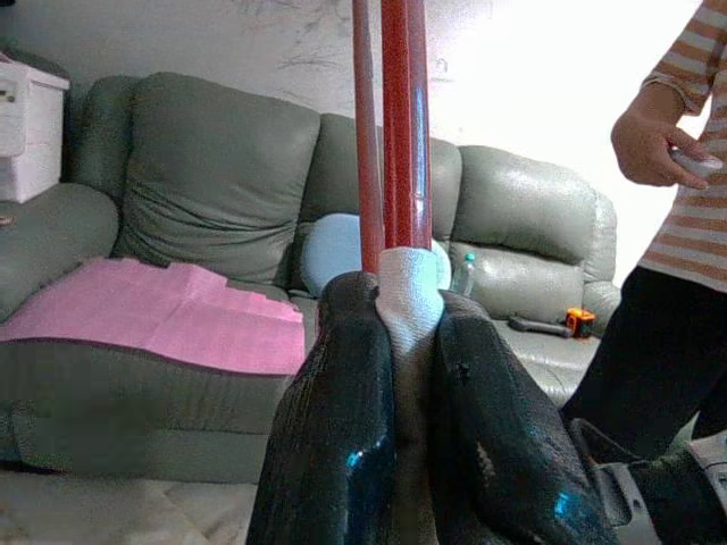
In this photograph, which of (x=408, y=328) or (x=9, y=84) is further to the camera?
(x=9, y=84)

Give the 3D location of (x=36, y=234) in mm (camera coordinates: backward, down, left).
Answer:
(-1001, -85, 723)

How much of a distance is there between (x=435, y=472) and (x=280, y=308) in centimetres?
110.3

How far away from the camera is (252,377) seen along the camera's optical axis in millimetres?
927

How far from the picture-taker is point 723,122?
2.413 feet

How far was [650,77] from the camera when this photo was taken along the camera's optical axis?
803mm

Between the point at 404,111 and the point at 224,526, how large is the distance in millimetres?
1167

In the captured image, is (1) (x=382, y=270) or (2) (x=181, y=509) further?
(2) (x=181, y=509)

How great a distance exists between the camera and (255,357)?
95.7cm

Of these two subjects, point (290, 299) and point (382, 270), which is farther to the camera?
point (290, 299)

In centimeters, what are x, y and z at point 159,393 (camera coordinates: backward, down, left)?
(-90.3, 23.8, 40.7)

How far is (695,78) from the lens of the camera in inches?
30.42

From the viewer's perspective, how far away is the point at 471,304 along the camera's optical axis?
8.6 cm

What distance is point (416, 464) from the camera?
0.074 metres

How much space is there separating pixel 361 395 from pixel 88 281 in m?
1.159

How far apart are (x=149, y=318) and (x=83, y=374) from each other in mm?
162

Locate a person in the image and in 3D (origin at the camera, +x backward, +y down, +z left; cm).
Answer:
(671, 226), at (-83.4, -8.6, -56.4)

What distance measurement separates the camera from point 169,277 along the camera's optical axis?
45.30 inches
